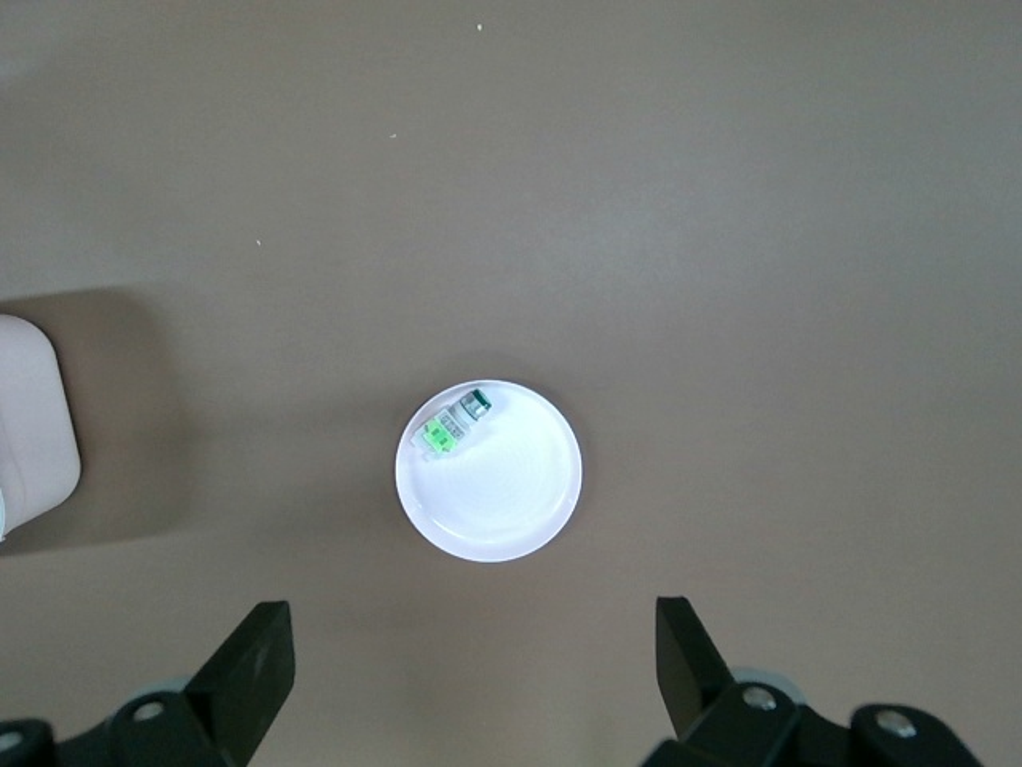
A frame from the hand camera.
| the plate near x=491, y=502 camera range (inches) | 24.8 |
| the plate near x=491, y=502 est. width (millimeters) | 184 |
